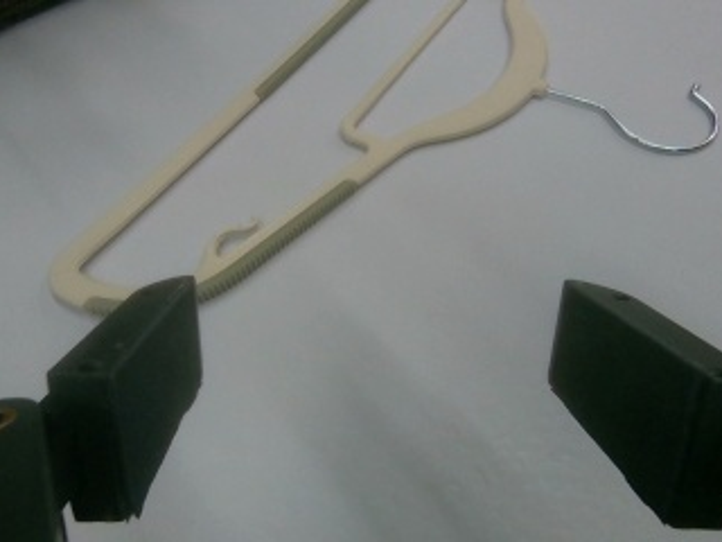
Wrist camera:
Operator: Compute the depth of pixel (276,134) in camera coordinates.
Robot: 9.4 in.
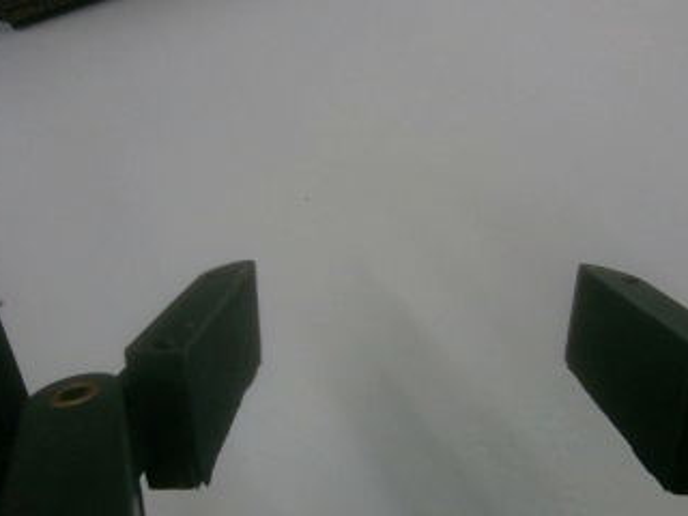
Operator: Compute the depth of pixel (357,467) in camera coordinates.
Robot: 6.3 in.
